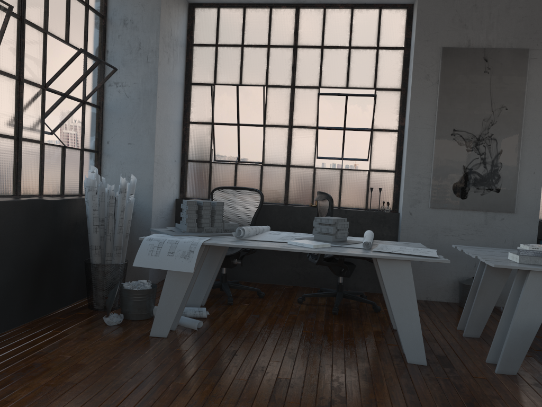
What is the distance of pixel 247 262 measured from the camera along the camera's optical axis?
5.38m

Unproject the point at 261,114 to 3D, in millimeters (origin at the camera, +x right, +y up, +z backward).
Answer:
(-112, 1168, -5386)

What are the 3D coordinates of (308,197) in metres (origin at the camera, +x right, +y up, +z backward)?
(0.44, 0.22, -5.40)

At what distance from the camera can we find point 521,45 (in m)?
4.71

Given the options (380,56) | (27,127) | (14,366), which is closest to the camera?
(14,366)

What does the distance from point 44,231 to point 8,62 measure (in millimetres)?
1267

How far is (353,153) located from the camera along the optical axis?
18.2 ft

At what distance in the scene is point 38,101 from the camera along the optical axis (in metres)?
3.83

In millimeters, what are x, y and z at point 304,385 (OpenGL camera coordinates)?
(185, -940, -2622)

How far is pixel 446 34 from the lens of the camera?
15.7 feet

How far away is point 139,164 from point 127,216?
3.31ft

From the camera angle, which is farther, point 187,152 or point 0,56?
point 187,152

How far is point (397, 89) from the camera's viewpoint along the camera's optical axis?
519cm

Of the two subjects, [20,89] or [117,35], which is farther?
[117,35]

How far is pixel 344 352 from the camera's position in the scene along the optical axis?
3.19 m

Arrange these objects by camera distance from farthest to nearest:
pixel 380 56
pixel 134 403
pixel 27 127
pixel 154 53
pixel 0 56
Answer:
pixel 380 56
pixel 154 53
pixel 27 127
pixel 0 56
pixel 134 403

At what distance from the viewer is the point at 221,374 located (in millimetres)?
2695

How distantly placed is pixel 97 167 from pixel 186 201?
171cm

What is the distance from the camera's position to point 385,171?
5.25 meters

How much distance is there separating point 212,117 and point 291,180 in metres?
1.18

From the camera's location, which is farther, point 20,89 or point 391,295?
point 20,89

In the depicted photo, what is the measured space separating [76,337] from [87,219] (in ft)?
3.49

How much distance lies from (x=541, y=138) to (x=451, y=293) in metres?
1.81
